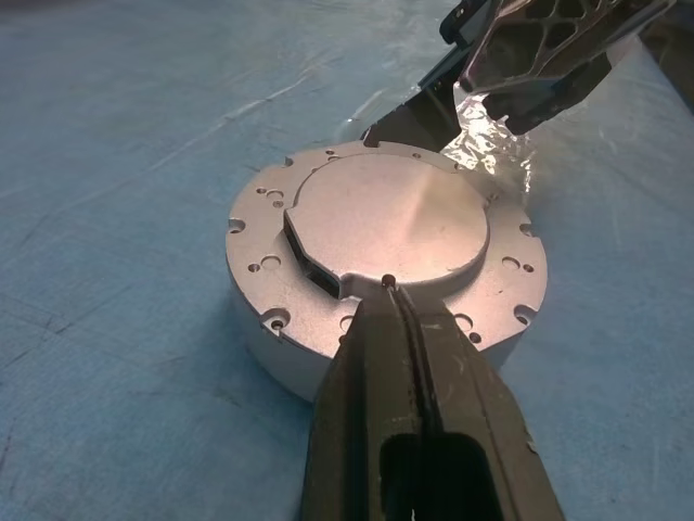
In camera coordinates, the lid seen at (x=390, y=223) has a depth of 120 millimetres.
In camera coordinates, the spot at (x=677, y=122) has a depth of 324 millimetres.
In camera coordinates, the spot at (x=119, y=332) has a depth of 137 millimetres.
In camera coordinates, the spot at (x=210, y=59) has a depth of 321 millimetres.
